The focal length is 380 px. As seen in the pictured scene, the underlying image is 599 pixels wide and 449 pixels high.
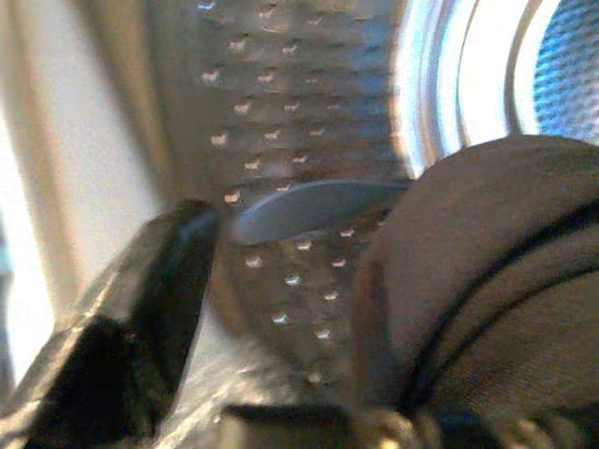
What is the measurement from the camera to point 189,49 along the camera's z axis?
0.27 metres

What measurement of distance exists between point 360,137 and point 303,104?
0.09 metres

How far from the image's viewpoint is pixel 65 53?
205 mm

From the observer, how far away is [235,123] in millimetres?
321

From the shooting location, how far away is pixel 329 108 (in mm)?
402

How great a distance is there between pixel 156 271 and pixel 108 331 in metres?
0.01

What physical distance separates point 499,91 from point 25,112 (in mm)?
493

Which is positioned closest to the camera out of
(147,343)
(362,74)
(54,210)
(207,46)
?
(147,343)

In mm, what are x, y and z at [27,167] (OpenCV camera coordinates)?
(-139, -27, 193)

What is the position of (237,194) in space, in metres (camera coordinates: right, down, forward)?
(-0.052, -0.022, 0.313)

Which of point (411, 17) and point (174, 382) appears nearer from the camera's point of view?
point (174, 382)

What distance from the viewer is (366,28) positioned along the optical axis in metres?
0.41

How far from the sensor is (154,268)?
64mm

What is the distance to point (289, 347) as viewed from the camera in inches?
11.42

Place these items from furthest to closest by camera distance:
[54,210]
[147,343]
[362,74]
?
1. [362,74]
2. [54,210]
3. [147,343]

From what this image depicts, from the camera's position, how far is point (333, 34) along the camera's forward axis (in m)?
0.38

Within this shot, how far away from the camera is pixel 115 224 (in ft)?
0.71

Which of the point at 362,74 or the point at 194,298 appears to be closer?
the point at 194,298

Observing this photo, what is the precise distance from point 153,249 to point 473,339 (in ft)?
0.21

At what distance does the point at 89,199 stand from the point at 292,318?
18.1cm

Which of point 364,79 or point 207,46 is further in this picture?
point 364,79

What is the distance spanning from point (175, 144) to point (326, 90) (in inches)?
7.72

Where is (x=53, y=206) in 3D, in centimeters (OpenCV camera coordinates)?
(-13.0, -0.7, 19.9)
